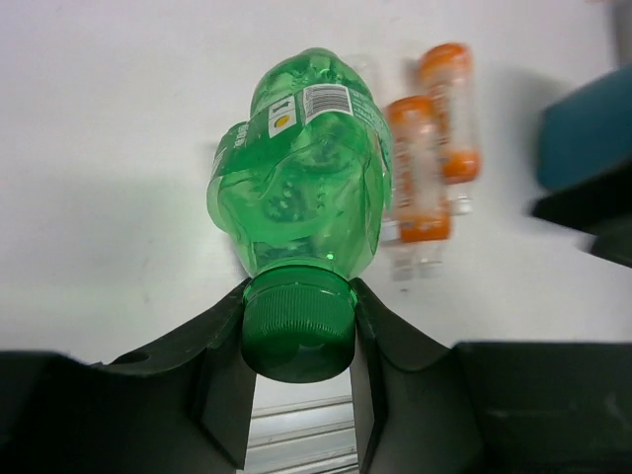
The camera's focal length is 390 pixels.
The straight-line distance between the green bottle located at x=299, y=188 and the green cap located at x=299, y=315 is 4.0 cm.
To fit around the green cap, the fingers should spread 2.8 cm.
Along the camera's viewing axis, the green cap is 9.9 cm out.
